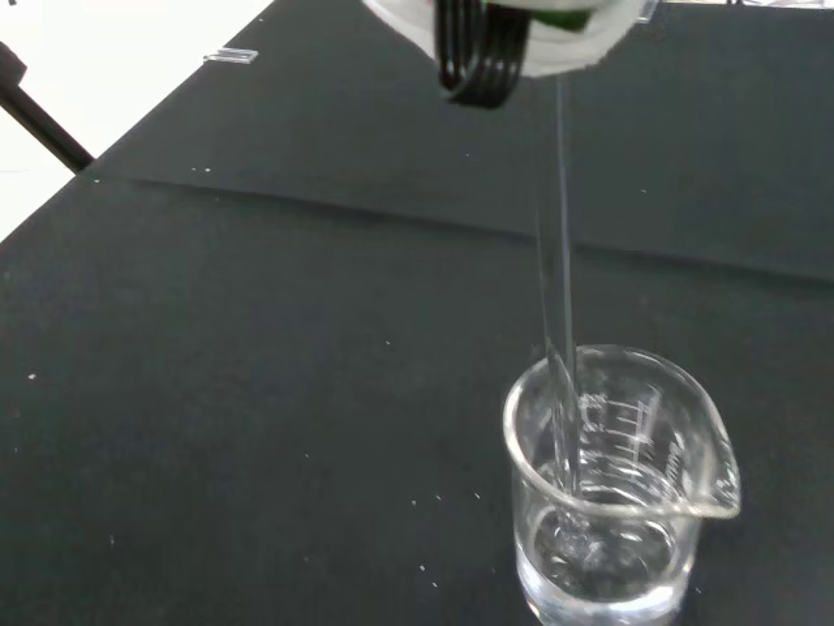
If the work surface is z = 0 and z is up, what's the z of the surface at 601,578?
roughly 40 millimetres

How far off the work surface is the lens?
roughly 303 millimetres

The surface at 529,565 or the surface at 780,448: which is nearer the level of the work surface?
the surface at 780,448

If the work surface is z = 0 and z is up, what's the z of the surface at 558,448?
roughly 51 millimetres

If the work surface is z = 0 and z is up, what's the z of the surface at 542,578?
roughly 36 millimetres

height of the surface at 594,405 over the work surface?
roughly 70 millimetres

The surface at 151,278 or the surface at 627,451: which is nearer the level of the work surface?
the surface at 151,278

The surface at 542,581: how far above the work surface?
roughly 33 millimetres

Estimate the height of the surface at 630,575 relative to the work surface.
roughly 40 millimetres

